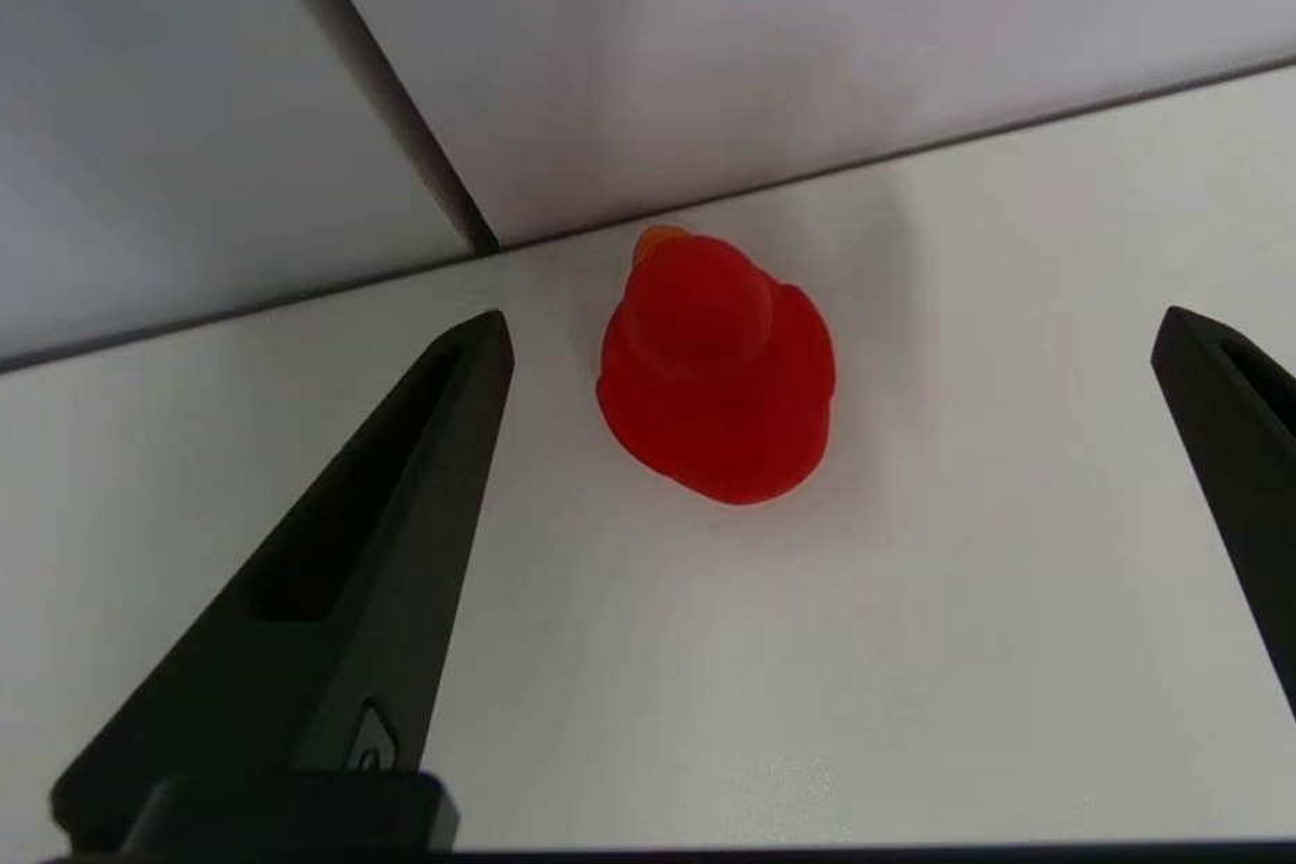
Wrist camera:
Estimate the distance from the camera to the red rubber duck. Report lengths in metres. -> 0.158
